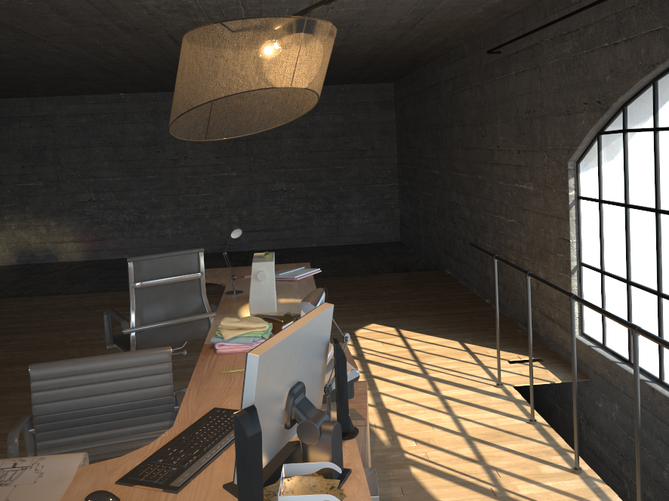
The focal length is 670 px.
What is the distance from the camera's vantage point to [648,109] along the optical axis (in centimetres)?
2440

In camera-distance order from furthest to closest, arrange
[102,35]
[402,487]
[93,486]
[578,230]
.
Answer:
[102,35] > [578,230] > [402,487] > [93,486]

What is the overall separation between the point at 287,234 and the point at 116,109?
3331 mm

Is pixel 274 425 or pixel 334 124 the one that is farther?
pixel 334 124

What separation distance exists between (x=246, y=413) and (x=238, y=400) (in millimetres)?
838

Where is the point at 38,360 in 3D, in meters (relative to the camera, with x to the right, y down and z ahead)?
(-2.31, 0.85, 5.33)

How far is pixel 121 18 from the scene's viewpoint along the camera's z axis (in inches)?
176

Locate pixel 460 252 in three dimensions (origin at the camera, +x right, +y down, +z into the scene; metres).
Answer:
(1.37, 0.02, 7.29)

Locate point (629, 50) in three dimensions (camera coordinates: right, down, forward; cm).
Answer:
(159, -107, 349)

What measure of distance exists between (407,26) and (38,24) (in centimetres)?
282

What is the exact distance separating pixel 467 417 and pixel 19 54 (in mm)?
4917

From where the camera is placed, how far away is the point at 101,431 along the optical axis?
250 centimetres

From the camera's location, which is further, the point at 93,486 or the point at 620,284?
the point at 620,284

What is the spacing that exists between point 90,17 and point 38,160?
6.61 metres

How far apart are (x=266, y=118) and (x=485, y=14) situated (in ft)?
12.0

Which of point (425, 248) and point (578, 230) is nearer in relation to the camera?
point (578, 230)

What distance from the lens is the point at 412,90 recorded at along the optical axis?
9.14 meters

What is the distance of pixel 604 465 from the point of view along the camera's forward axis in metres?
4.29

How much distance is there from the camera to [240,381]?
2.47 meters

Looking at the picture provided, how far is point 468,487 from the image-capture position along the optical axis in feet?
10.3

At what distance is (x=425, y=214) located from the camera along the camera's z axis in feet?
29.2

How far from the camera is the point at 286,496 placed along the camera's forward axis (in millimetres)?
1542

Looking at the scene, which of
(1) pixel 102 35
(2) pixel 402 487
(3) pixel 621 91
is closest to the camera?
(2) pixel 402 487
